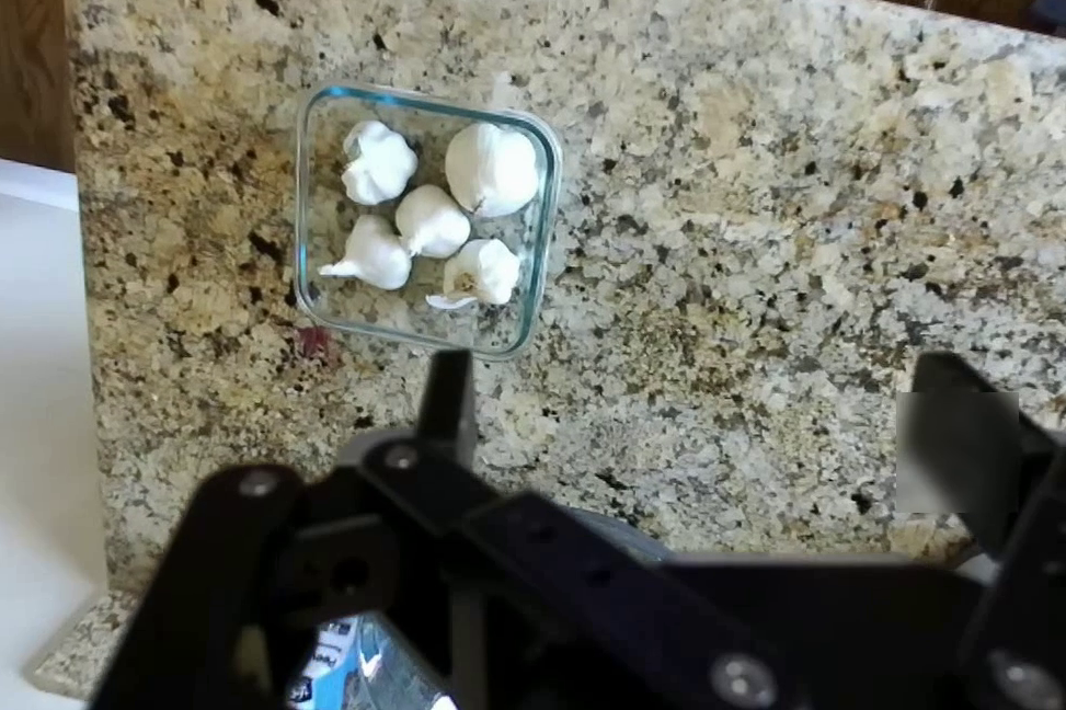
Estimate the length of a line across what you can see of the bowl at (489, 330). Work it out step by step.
Physical span ≈ 18.2 cm
Opposite edges: (297, 200), (548, 242)
Span in pixels = √((548 - 297)² + (242 - 200)²) = 254 px
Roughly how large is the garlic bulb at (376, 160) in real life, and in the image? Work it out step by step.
Physical span ≈ 5.1 cm
Opposite edges: (352, 200), (394, 132)
Span in pixels = √((394 - 352)² + (200 - 132)²) = 80 px
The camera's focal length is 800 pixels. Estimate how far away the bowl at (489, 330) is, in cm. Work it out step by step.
Depth = focal length · physical span / span in pixels = 800 · 18.2 / 254 = 57.3 cm
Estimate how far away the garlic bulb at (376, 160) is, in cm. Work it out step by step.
Depth = focal length · physical span / span in pixels = 800 · 5.1 / 80 = 51.0 cm
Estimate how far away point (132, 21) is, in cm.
54.2
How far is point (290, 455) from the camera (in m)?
0.67
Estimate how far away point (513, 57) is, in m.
0.51
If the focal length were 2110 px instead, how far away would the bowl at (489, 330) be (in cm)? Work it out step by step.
Depth = focal length · physical span / span in pixels = 2110 · 18.2 / 254 = 151.2 cm
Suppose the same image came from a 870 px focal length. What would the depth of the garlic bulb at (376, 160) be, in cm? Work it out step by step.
Depth = focal length · physical span / span in pixels = 870 · 5.1 / 80 = 55.5 cm
